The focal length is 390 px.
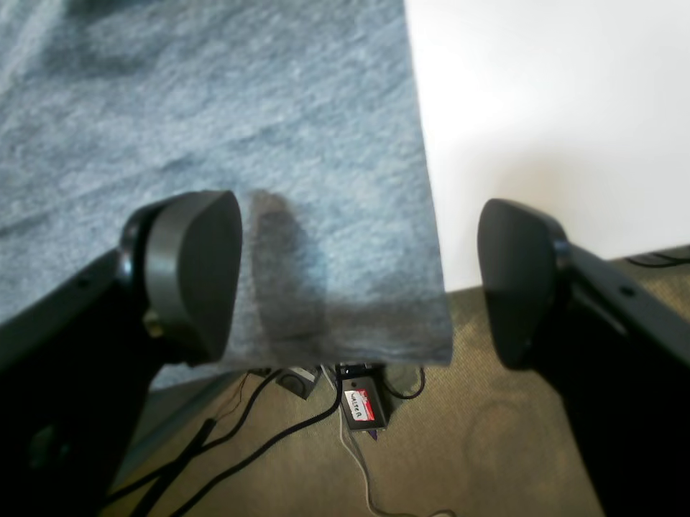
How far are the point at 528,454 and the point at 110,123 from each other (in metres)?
0.992

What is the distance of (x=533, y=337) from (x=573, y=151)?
0.061 m

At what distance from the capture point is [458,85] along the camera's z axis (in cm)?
11.1

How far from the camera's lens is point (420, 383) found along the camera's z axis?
0.896 m

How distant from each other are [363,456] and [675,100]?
3.396ft

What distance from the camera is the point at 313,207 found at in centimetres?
13.0

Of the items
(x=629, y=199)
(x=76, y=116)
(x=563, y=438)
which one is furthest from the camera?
(x=563, y=438)

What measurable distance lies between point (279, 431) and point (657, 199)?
1.084 metres

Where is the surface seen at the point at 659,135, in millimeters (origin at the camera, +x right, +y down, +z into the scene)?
(82, -32, 100)

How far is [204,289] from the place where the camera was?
8.1 centimetres

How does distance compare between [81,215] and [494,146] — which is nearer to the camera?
[494,146]

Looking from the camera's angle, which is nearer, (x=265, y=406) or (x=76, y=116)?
(x=76, y=116)

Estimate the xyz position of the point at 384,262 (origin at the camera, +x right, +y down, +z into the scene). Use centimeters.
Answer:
(1.3, 0.1, 12.6)

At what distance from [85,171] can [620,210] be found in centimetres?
18.0

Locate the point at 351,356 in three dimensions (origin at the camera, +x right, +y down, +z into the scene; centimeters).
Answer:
(0.2, 3.5, 14.0)

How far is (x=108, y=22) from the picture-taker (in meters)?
0.134

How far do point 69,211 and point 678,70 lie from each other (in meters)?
0.203

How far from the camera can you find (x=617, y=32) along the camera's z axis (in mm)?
98

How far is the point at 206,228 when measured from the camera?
0.083 metres

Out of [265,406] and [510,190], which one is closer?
[510,190]

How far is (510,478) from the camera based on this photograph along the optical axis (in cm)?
88.3

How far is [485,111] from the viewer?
0.110m

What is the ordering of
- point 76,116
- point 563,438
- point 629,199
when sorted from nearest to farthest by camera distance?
point 629,199 < point 76,116 < point 563,438
